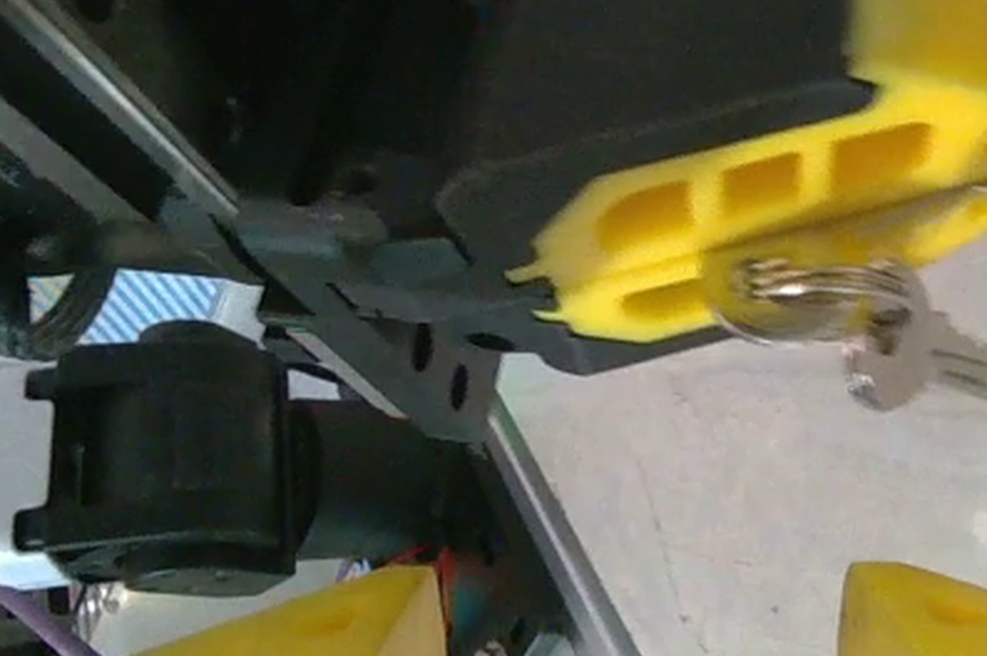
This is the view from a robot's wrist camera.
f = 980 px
In the gripper's forward direction, the gap from the tips to the key seen at (903,346) measures 2.6 centimetres.
In the wrist camera view, aligning the jaws with the key seen at (903,346) takes a move of 3.0 centimetres right and 1.4 centimetres up.
